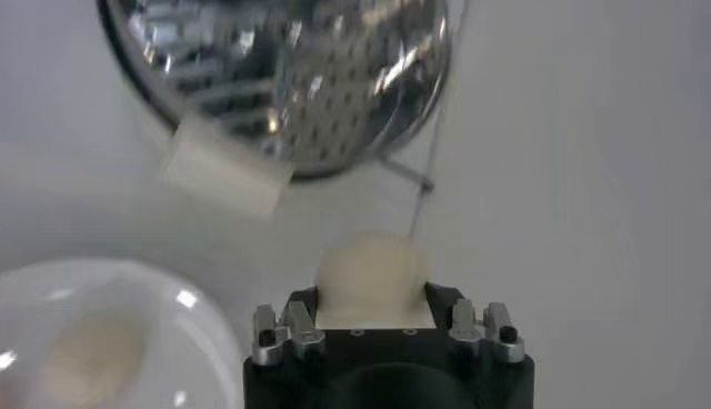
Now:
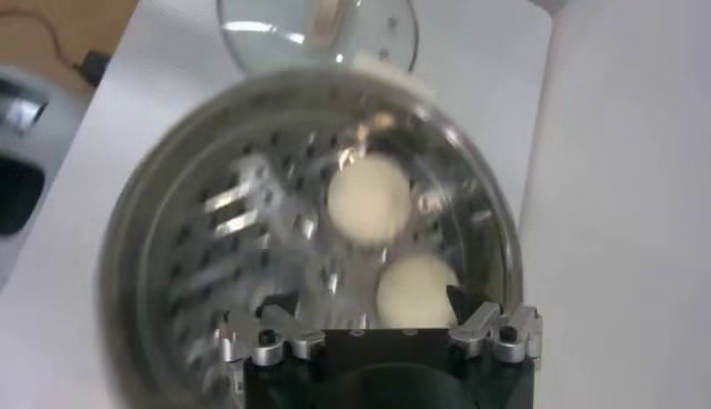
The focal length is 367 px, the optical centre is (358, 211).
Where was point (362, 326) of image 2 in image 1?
[317, 81]
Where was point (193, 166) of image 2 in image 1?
out of view
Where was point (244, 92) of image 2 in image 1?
out of view
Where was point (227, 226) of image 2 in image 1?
out of view
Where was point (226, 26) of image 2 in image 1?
out of view
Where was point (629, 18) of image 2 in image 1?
out of view
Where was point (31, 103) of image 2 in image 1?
out of view
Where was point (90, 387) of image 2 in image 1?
[15, 150]
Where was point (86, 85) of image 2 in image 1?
out of view
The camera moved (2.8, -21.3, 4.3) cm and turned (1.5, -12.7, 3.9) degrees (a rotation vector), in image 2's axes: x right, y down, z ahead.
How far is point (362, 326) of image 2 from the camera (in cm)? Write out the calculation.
Match in image 1: (317, 81)
Lens distortion: small
Corrected for the turn = (317, 81) rotated by (-1.5, 12.7, -3.9) degrees = (390, 92)
Disparity in y = 92 - 326 = -234 px
Pixels from centre = 92 - 211 = -119 px
Depth = (focal length * move down - pixels from centre * move ahead) / disparity = (367 * (-21.3) - (-119) * 4.3) / (-234) = (-7817.1 - (-511.7)) / (-234) = -7305.4 / (-234) = 31.2 cm
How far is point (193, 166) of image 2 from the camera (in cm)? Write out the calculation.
Match in image 1: out of view, so can't triangulate
Estimated depth: about 29.0 cm
